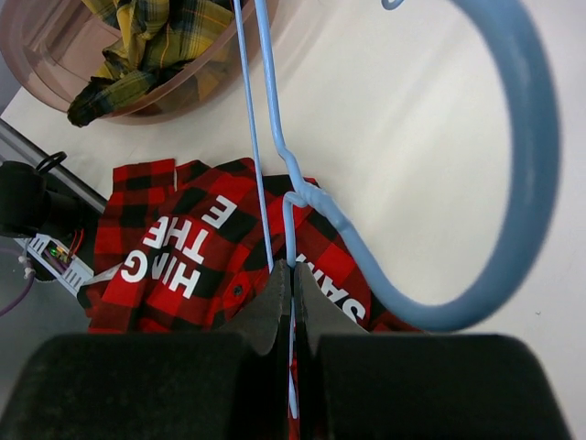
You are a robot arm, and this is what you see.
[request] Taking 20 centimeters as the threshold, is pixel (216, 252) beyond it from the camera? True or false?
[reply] true
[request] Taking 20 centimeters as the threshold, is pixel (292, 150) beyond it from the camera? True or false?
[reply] true
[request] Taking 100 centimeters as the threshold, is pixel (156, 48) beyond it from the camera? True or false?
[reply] false
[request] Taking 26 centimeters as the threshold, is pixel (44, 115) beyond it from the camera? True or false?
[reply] true
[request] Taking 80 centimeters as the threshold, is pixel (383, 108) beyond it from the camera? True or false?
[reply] false
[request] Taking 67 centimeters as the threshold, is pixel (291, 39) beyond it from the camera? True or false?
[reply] false
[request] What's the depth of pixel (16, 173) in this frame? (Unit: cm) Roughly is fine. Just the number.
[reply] 43
